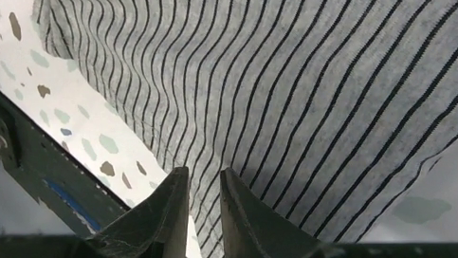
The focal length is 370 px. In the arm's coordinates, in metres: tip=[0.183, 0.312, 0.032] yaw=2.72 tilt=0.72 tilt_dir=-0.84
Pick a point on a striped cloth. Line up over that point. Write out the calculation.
Striped cloth: at (301, 42)
Spot straight below the gripper: (228, 153)
Gap right in the image ≈ 0.023 m
Gap up in the image ≈ 0.055 m
Image right, in the arm's axes = (cos(yaw), sin(yaw)) = (cos(2.72), sin(2.72)) = (-0.912, 0.409)
Image up, in the arm's axes = (-sin(yaw), cos(yaw)) = (-0.409, -0.912)
Move = gap right × image right + gap up × image up = 0.023 × (-0.912, 0.409) + 0.055 × (-0.409, -0.912) = (-0.043, -0.041) m
Target = tip + move = (0.183, 0.312) + (-0.043, -0.041) = (0.140, 0.271) m
Length of the move = √((-0.043)² + (-0.041)²) = 0.059 m
Already lined up (within 0.02 m)? 0.059 ≥ 0.02, so no
